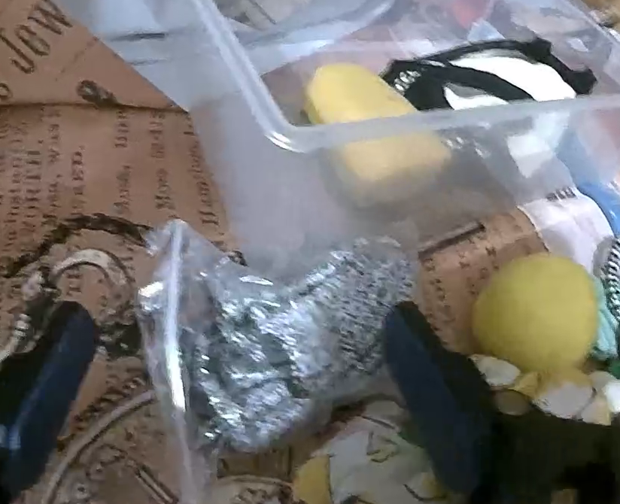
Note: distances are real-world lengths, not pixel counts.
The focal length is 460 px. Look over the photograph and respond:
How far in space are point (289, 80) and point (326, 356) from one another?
0.168m

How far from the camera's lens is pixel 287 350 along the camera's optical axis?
0.119m

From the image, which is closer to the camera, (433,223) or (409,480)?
(409,480)

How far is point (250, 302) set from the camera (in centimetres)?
12.3

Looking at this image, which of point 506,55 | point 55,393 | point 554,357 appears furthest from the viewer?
point 506,55

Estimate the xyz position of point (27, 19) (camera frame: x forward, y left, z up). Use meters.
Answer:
(0.145, 0.113, 0.093)

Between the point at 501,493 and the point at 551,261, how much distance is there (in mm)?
114

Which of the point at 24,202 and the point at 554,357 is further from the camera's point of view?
the point at 24,202

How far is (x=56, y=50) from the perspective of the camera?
6.24 inches

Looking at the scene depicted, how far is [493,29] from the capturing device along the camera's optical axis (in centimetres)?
30.7

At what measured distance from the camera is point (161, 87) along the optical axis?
0.202 meters

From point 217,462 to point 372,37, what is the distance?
0.273 metres

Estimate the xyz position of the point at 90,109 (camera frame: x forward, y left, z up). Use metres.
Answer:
(0.185, 0.098, 0.063)

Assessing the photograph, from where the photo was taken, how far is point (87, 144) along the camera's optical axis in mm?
181

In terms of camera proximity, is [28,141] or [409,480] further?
[28,141]

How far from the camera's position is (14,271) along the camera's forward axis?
0.141 meters

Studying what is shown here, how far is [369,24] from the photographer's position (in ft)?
0.968

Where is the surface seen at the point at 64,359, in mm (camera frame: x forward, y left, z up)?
(86, 51, -24)

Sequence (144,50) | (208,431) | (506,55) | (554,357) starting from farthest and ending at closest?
(506,55) → (144,50) → (554,357) → (208,431)

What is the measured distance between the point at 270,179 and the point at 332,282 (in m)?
0.037

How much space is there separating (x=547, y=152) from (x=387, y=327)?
0.119 m

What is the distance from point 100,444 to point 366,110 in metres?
0.154

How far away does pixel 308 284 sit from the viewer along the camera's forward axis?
5.26 inches
